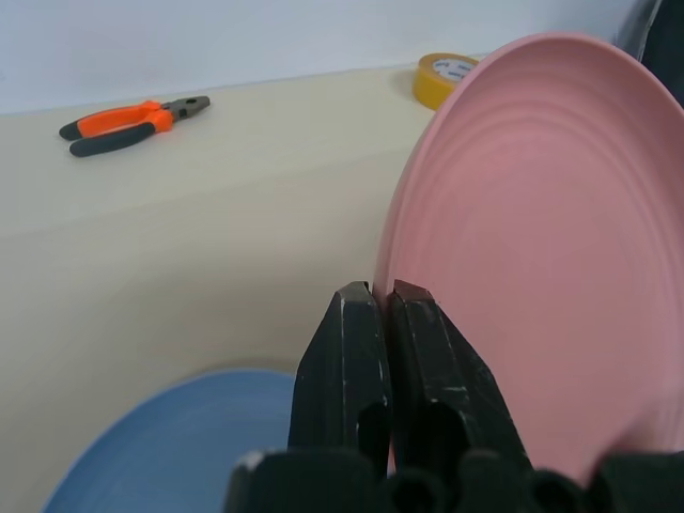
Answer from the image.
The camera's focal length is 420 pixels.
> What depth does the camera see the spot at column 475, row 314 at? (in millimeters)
133 mm
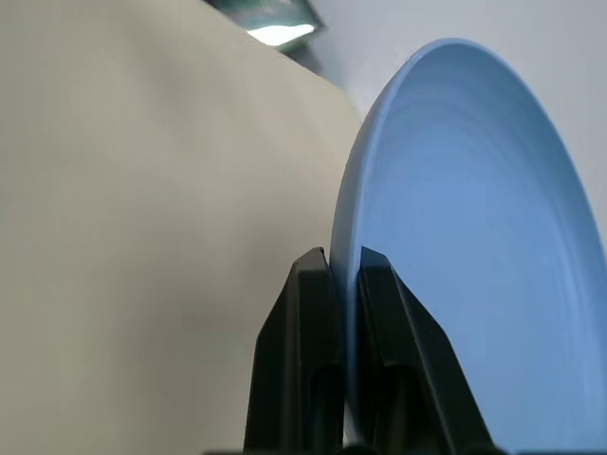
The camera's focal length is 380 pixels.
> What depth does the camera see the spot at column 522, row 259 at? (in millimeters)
184 mm
